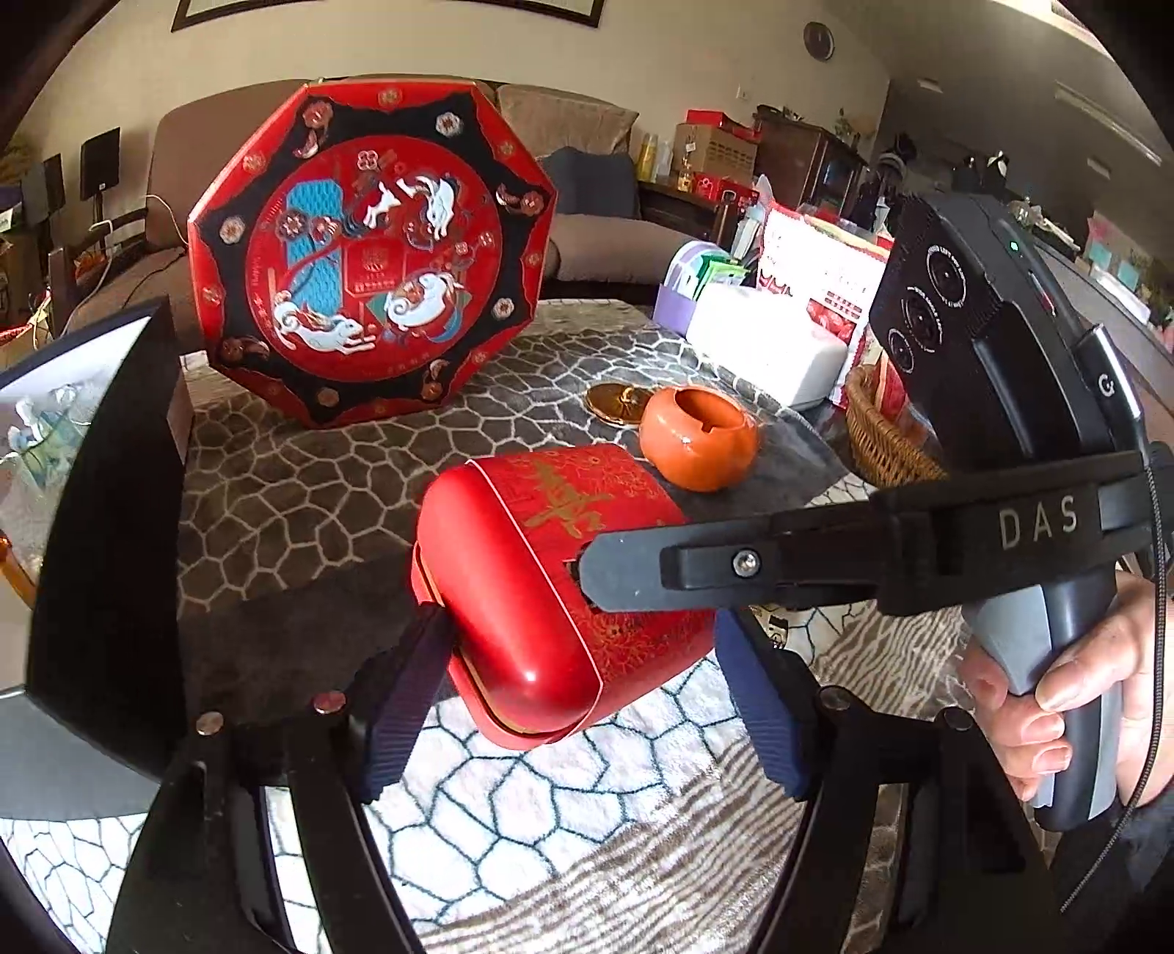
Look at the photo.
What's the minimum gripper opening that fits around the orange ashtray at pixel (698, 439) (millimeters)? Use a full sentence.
From the image, the width of the orange ashtray at pixel (698, 439) is estimated at 88 millimeters.

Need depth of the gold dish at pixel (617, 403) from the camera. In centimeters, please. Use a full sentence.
The gold dish at pixel (617, 403) appears at a camera distance of 38.8 centimeters.

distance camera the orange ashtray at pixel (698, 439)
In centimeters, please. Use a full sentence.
The camera sees the orange ashtray at pixel (698, 439) at a depth of 29.9 centimeters.

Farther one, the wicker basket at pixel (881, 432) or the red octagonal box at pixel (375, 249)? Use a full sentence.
In this photo, of the wicker basket at pixel (881, 432) and the red octagonal box at pixel (375, 249), the more distant one is the wicker basket.

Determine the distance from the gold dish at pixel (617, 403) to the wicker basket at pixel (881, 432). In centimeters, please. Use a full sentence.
The actual distance between the gold dish at pixel (617, 403) and the wicker basket at pixel (881, 432) is close to 24.9 centimeters.

